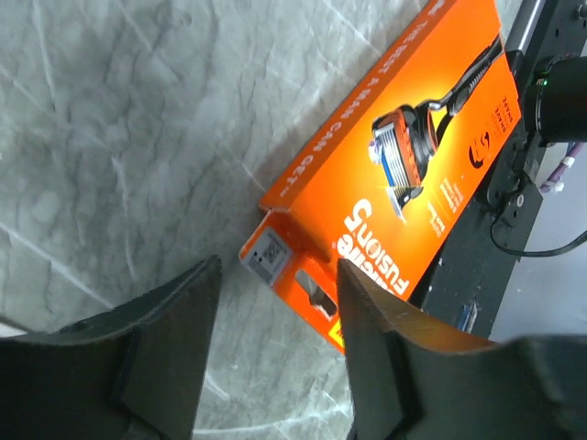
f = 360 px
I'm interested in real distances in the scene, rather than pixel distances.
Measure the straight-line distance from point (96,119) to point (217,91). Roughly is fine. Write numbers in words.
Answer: Five centimetres
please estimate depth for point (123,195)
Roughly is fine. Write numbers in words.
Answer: Thirteen centimetres
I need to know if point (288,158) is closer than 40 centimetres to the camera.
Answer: Yes
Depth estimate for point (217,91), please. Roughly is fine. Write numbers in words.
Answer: Fourteen centimetres
